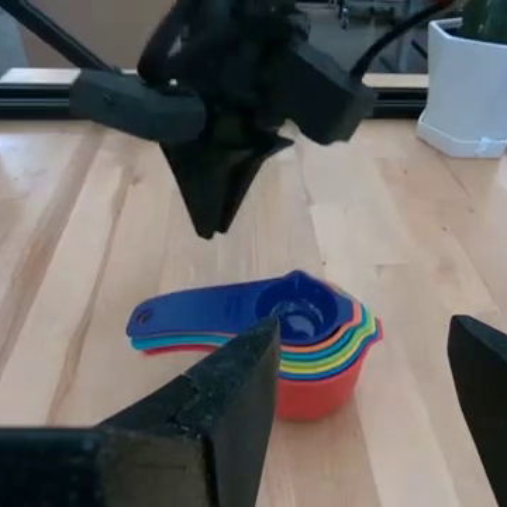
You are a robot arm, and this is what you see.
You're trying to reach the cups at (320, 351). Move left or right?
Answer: Left
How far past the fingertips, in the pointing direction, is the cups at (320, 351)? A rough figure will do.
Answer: 13 centimeters
